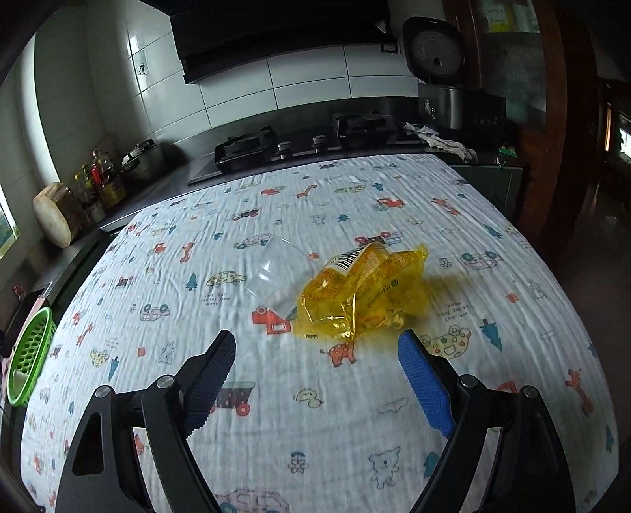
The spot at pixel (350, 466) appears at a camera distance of 11.3 centimeters.
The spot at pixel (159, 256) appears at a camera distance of 33.4 centimeters.
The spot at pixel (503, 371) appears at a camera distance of 13.0 centimeters.
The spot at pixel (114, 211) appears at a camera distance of 73.3 centimeters.
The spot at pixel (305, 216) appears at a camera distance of 33.1 centimeters.
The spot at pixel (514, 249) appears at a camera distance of 21.3 centimeters.
